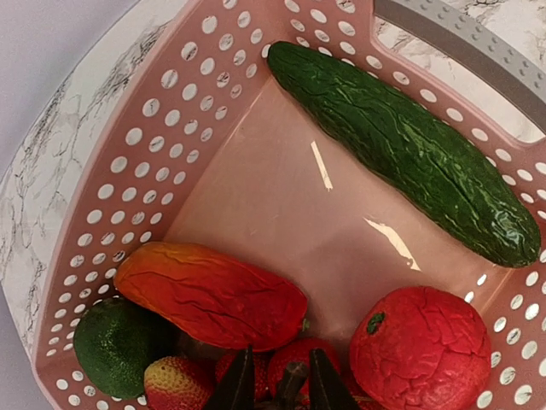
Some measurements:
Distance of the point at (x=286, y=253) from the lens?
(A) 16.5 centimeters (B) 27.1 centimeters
A
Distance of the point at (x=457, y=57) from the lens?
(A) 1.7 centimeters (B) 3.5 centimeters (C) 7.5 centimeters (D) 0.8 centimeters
C
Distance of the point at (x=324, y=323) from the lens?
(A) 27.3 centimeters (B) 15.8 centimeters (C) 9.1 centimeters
B
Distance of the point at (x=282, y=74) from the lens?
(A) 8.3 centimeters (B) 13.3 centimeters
B
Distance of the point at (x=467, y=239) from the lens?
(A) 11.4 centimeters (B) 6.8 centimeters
A
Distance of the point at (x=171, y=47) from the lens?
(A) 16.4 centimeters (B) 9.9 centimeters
B
